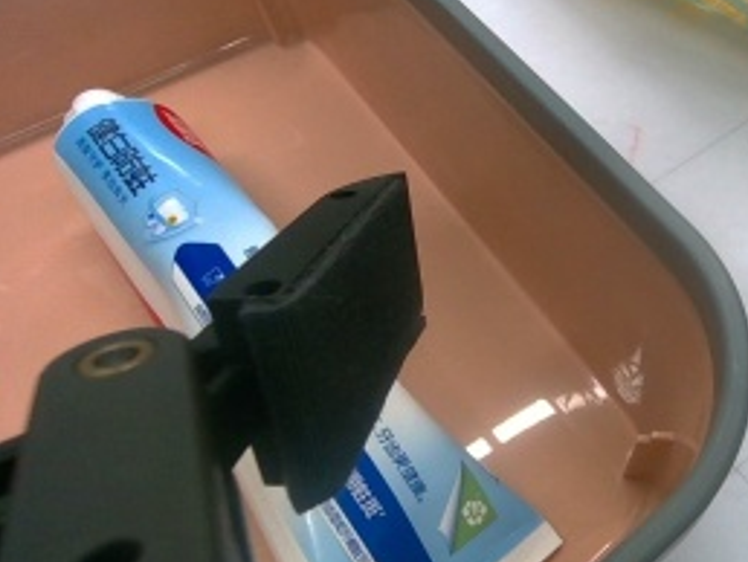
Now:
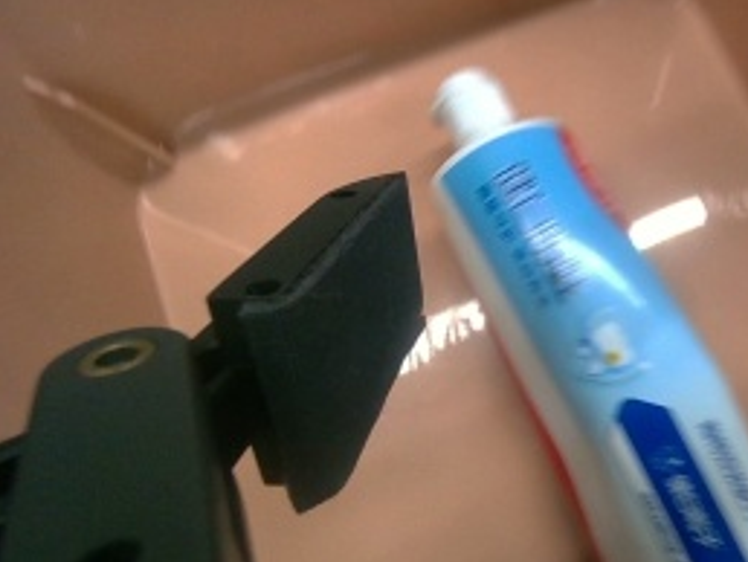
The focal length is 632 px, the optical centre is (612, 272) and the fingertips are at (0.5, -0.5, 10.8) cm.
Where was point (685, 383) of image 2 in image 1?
[233, 226]
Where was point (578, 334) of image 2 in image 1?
[148, 212]
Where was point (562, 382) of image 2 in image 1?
[138, 248]
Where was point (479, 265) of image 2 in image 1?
[80, 191]
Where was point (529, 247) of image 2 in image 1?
[113, 167]
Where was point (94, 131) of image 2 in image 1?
out of view
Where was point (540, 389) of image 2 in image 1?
[126, 260]
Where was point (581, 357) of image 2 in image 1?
[150, 227]
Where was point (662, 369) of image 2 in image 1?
[215, 221]
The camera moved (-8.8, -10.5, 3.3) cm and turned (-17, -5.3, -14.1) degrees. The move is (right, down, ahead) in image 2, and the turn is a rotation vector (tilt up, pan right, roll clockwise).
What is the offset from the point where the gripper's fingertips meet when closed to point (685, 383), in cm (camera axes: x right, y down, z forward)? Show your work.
Same point in image 1: (233, 226)
Lens distortion: small
With the camera's turn undone = (233, 226) rotated by (17, 5.3, 14.1) degrees = (325, -54)
Disparity in y = -54 - 383 = -437 px
Pixels from centre = -54 - 272 = -326 px
Depth = (focal length * move down - pixels from centre * move ahead) / disparity = (632 * (-10.5) - (-326) * 3.3) / (-437) = (-6636 - (-1075.8)) / (-437) = -5560.2 / (-437) = 12.7 cm
Right of the camera = (x - centre x) * depth / focal length = (685 - 612) * 12.7 / 632 = 1.5 cm
Down from the camera = (y - centre y) * depth / focal length = (383 - 272) * 12.7 / 632 = 2.2 cm
From the fingertips = (right, down, depth) - fingertips = (1.5, 2.2, 12.7) - (0.5, -0.5, 10.8) = (1.0, 2.7, 1.9) cm
Between the fingers? no
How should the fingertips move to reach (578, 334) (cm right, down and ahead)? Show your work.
Same point in image 1: (148, 212)
Lens distortion: small
With the camera's turn undone = (148, 212) rotated by (17, 5.3, 14.1) degrees = (244, -90)
Disparity in y = -90 - 334 = -424 px
Pixels from centre = -90 - 272 = -362 px
Depth = (focal length * move down - pixels from centre * move ahead) / disparity = (632 * (-10.5) - (-362) * 3.3) / (-424) = (-6636 - (-1194.6)) / (-424) = -5441.4 / (-424) = 12.8 cm
Right of the camera = (x - centre x) * depth / focal length = (578 - 612) * 12.8 / 632 = -0.7 cm
Down from the camera = (y - centre y) * depth / focal length = (334 - 272) * 12.8 / 632 = 1.3 cm
From the fingertips = (right, down, depth) - fingertips = (-0.7, 1.3, 12.8) - (0.5, -0.5, 10.8) = (-1.2, 1.8, 2.0) cm
Between the fingers? no
